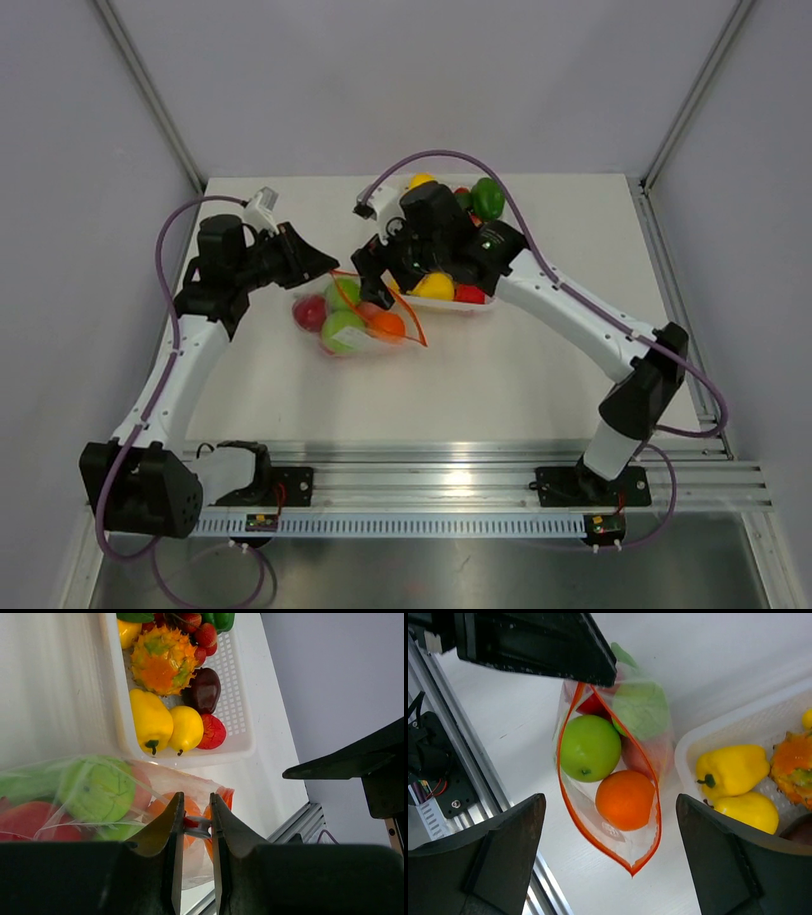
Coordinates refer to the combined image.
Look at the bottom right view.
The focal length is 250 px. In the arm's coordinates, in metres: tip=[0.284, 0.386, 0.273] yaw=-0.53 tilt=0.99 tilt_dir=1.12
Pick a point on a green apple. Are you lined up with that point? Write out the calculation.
Green apple: at (589, 747)
Going straight down, the gripper lands at: (626, 797)
Error right in the picture ~ -0.038 m
Error up in the picture ~ 0.054 m
Picture right, in the arm's axes = (cos(yaw), sin(yaw)) = (cos(-0.53), sin(-0.53)) = (0.863, -0.506)
Picture up, in the arm's axes = (-sin(yaw), cos(yaw)) = (0.506, 0.863)
Move = error right * picture right + error up * picture up = -0.038 * (0.863, -0.506) + 0.054 * (0.506, 0.863) = (-0.005, 0.066) m
New position = tip + move = (0.284, 0.386) + (-0.005, 0.066) = (0.279, 0.452) m
Distance to move = sqrt((-0.005)**2 + 0.066**2) = 0.066 m
Lined up (within 0.02 m)? 0.066 >= 0.02, so no
